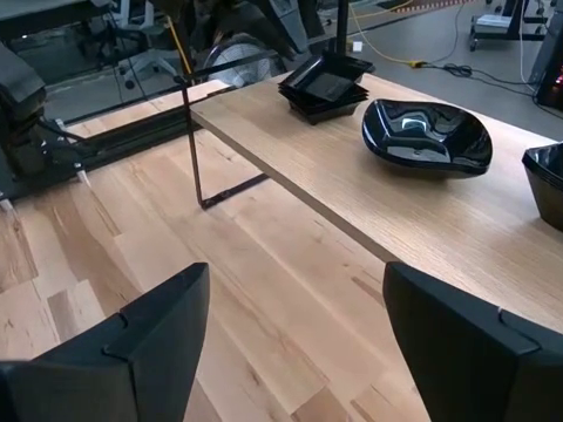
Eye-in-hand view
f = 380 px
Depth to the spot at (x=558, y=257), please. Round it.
The depth is 22 centimeters.
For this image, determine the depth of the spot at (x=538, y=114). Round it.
Maybe 235 centimeters.
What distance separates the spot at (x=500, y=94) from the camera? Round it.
About 258 centimeters.
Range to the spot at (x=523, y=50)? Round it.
It's 306 centimeters away.
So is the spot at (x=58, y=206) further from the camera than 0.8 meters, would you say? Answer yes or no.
No.
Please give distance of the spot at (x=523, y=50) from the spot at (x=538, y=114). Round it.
About 105 centimeters.
